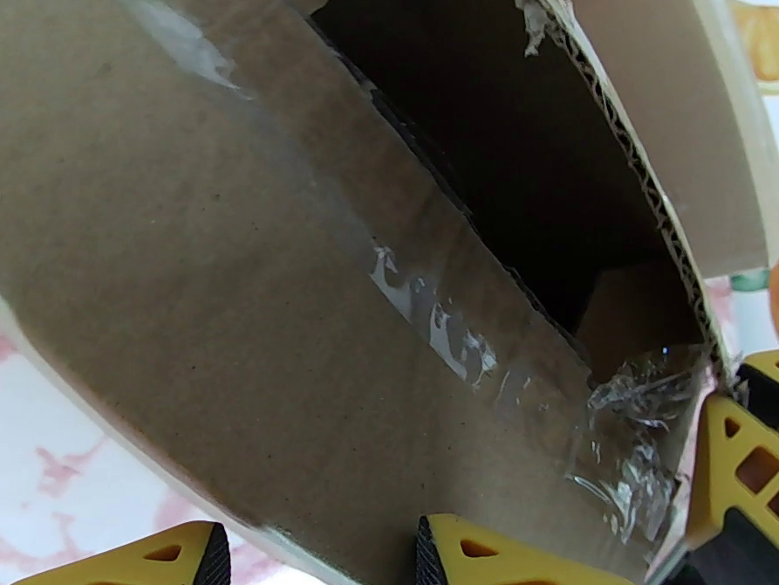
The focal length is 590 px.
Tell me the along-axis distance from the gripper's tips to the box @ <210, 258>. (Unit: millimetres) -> 9
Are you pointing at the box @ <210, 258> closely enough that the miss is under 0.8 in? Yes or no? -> no
